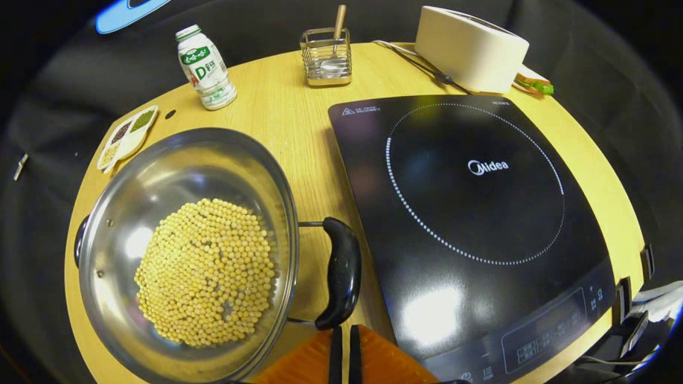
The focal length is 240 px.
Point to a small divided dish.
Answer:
[126,138]

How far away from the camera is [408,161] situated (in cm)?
19.8

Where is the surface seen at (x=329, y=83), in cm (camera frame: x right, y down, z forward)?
(-2.0, -19.8, 34.6)

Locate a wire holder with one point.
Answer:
(325, 60)

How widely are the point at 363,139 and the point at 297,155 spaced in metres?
0.096

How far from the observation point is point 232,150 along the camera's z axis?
0.202 meters

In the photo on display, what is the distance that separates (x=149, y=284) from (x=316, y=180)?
238mm

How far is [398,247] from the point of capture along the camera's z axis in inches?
6.26

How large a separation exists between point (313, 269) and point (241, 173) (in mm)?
122

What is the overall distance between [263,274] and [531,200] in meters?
0.256

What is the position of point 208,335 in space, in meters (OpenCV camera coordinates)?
(-0.124, 0.142, 0.154)

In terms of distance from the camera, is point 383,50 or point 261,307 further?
point 383,50

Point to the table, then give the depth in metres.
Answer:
[286,109], 0.336 metres

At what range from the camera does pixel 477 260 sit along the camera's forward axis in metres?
0.148

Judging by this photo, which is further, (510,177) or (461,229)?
(510,177)

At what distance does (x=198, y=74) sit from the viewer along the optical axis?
0.932 ft

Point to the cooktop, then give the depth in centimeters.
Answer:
[472,231], 16.0 centimeters

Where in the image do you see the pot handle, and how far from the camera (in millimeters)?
(341, 273), 113 millimeters

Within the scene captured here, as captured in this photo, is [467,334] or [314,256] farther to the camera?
[314,256]

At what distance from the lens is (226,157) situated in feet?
0.685

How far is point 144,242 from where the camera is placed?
20.5 centimetres

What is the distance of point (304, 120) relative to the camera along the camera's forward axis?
316 millimetres
